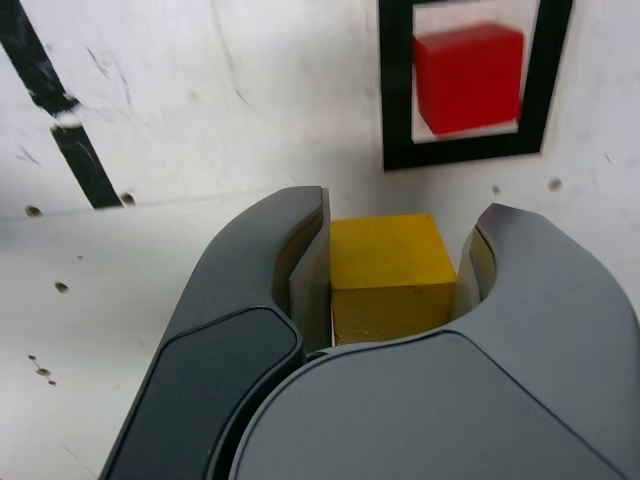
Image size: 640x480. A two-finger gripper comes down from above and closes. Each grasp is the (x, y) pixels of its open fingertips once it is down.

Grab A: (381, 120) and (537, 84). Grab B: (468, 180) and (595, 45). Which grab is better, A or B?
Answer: A

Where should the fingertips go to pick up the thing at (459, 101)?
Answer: [[388, 93], [530, 48]]

